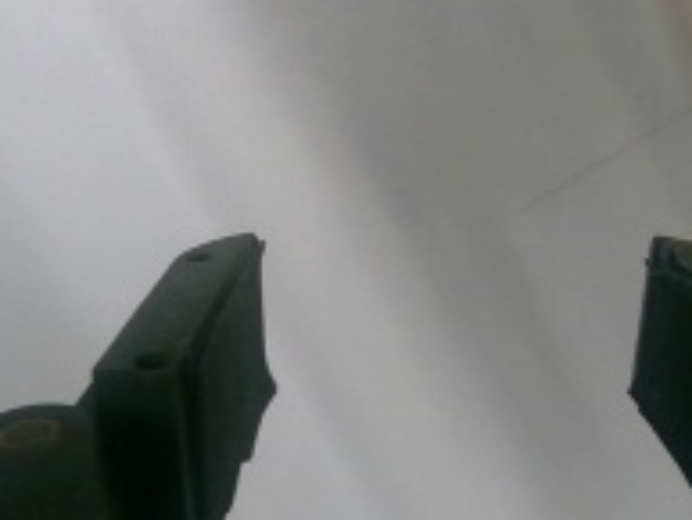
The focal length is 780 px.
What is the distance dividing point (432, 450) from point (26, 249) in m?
0.14

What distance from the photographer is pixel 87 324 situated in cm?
24.6

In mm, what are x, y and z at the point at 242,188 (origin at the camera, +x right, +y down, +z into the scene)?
(-32, -22, 244)

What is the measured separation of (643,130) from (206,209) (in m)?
0.14

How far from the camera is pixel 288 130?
0.795 feet

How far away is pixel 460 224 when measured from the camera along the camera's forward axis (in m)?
0.25

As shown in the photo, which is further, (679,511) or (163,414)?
(679,511)

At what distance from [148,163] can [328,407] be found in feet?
0.31

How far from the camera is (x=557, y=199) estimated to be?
0.25 metres

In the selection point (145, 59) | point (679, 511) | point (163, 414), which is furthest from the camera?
point (679, 511)

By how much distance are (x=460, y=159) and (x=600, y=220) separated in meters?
0.05

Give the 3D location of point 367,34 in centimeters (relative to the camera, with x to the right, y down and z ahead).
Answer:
(0.7, -6.9, 24.0)

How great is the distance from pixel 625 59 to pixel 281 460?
170mm

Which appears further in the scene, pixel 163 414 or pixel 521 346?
pixel 521 346

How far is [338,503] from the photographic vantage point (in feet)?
0.84

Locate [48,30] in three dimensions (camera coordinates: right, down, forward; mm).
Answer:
(-87, -68, 236)

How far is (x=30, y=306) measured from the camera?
0.801 ft

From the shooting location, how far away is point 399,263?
0.816ft

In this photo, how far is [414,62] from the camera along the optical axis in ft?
0.79

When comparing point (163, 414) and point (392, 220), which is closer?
point (163, 414)

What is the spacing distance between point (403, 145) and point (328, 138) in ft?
0.08

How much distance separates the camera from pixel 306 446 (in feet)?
0.83

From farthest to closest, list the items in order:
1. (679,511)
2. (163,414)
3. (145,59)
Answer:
(679,511)
(145,59)
(163,414)
